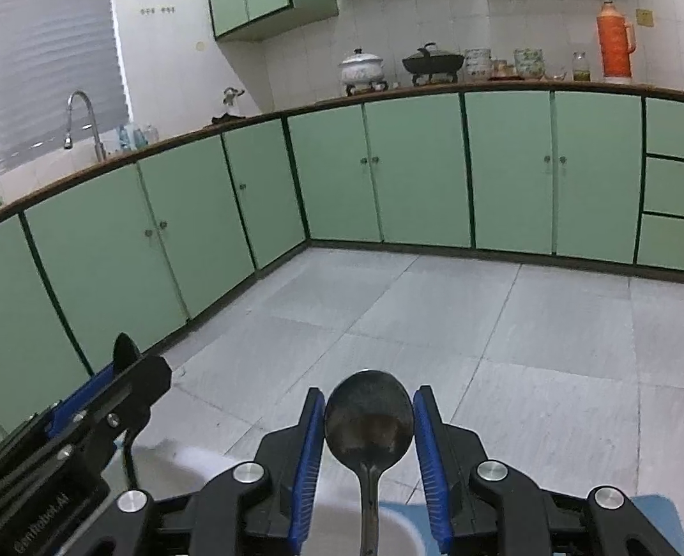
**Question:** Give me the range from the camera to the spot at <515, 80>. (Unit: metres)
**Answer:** around 1.264 m

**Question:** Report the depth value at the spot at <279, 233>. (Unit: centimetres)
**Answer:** around 200.7 cm

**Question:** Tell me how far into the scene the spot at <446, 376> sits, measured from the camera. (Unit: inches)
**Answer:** around 41.7 in

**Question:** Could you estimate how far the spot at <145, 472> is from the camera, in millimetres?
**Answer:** around 154 mm

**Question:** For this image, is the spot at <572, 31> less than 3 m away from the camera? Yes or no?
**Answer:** yes

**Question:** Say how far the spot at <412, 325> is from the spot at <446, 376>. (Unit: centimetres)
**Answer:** around 29.8 cm

